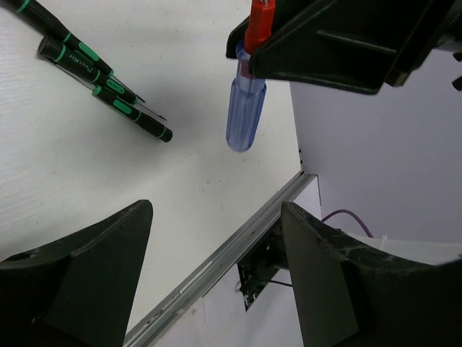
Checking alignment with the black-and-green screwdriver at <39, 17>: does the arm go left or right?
left
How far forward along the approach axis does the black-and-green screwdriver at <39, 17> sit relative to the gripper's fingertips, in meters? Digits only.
0.161
